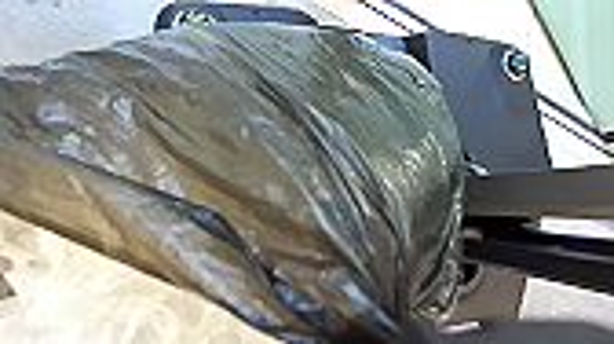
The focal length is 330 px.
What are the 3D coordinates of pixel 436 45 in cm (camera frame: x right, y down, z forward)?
(22.4, -21.8, 57.3)

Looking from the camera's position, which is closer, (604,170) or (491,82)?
(604,170)

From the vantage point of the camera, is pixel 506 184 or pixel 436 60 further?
pixel 436 60

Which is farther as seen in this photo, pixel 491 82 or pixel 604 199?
pixel 491 82

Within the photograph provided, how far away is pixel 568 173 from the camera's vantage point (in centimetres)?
20.0

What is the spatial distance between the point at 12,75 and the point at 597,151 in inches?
57.58

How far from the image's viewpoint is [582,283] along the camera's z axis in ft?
0.64

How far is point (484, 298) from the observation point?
0.50 meters

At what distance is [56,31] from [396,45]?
2.127 feet

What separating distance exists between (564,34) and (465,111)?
2.878 ft

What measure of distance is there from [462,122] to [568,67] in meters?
0.87

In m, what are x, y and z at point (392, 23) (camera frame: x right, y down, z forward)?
(0.227, -0.391, 0.875)

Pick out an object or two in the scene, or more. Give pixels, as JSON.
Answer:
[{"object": "dark trash bag", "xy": [246, 173]}]

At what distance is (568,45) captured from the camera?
3.672ft

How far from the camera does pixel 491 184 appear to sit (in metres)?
0.24

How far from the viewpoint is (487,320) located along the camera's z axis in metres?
0.50

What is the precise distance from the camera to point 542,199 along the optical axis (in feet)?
0.69

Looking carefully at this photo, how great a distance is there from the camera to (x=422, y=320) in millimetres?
127
